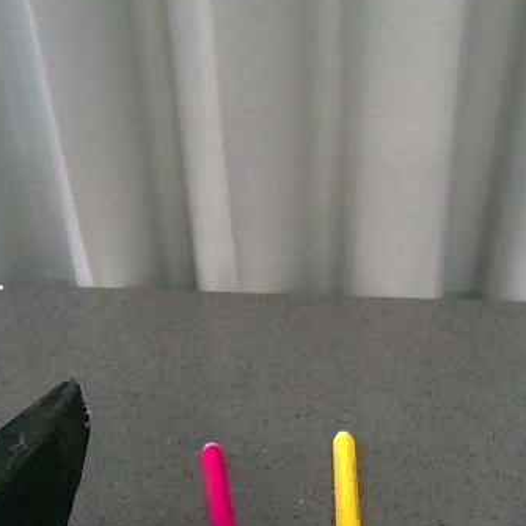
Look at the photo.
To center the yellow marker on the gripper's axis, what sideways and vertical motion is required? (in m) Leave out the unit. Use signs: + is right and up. [+0.037, -0.271]
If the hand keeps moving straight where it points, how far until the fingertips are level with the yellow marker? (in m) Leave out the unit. 0.232
